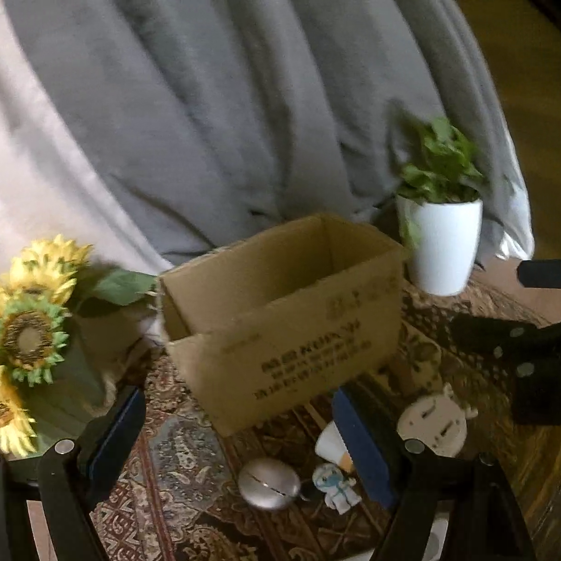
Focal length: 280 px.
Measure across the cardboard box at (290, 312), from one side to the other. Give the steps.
Real size ≈ 20.1 cm
Opposite edges: (256, 235), (325, 391)
Size in pixels = √((325 − 256)² + (391 − 235)²) = 171 px
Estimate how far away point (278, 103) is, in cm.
28.9
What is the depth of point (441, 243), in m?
0.31
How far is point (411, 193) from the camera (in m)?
0.29
